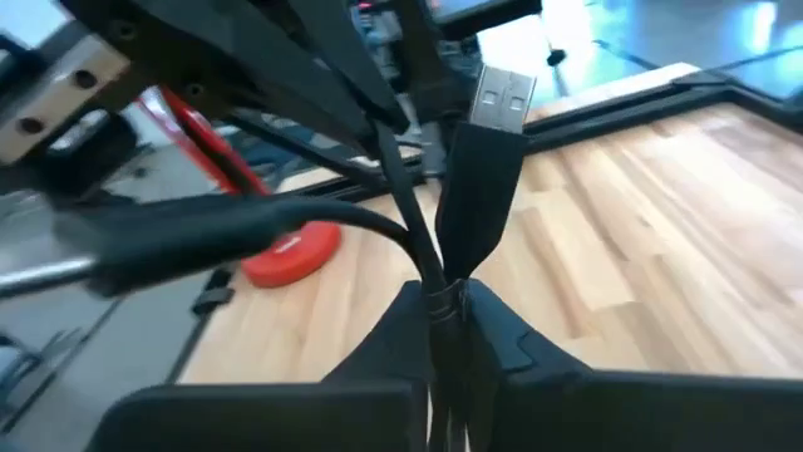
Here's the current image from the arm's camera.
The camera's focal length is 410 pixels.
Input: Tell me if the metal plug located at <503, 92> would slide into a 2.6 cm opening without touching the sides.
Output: yep
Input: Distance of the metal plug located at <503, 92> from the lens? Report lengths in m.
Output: 0.10 m
